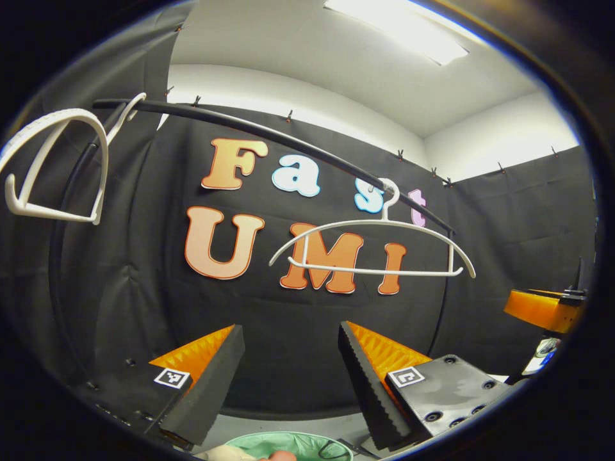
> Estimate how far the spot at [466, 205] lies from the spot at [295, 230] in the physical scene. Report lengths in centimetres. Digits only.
135.3
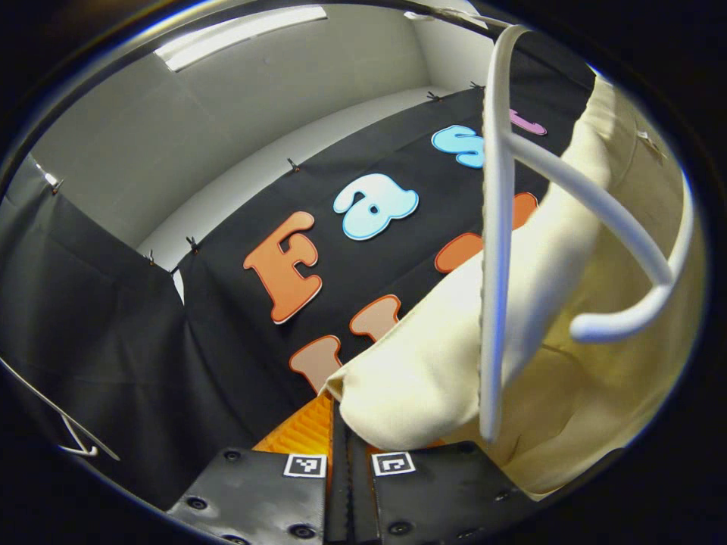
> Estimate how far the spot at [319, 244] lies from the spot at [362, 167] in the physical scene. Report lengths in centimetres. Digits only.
35.1
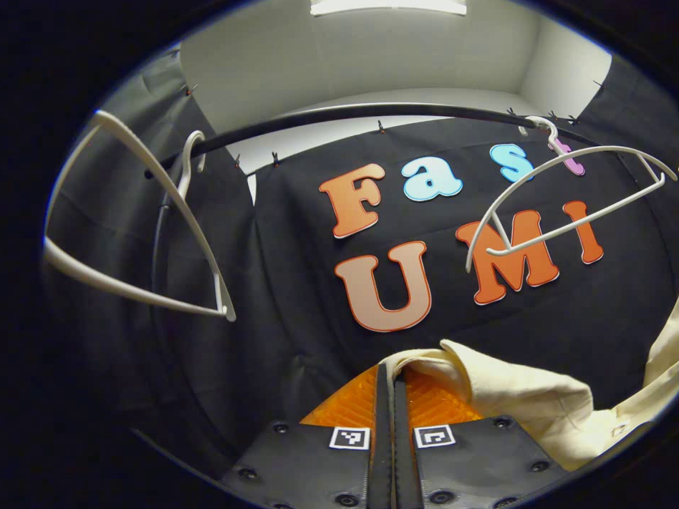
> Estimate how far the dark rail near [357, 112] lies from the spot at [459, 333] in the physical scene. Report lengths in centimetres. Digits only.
70.2
